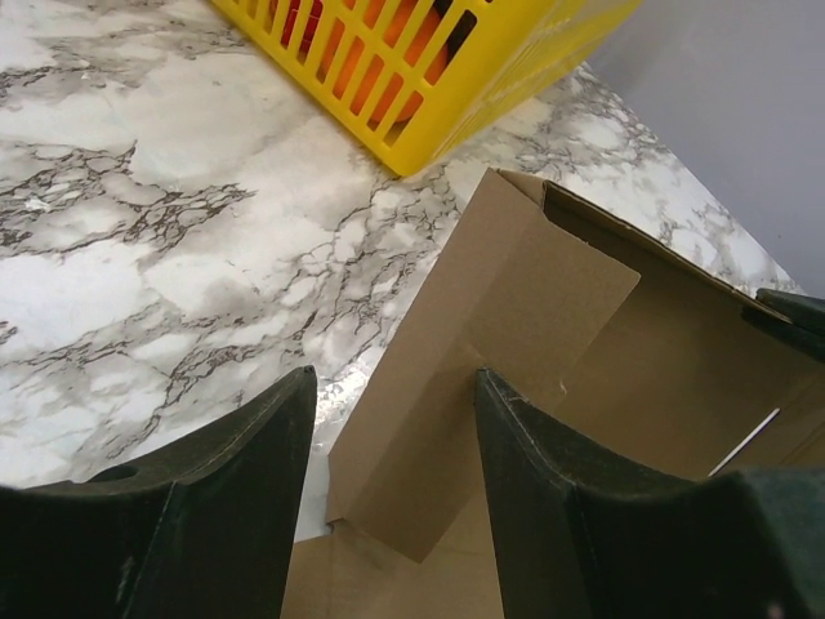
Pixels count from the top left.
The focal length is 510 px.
Is the yellow basket at (x=511, y=48) positioned on the right of my jaws?
a. Yes b. No
Answer:
a.
From the camera's view, does the gripper sit left or right of the box at (x=623, y=341)?
a. left b. right
Answer:
a.
From what you can see on screen, is the box at (x=623, y=341) up or down from the yellow basket at (x=511, y=48)?
a. down b. up
Answer:
a.
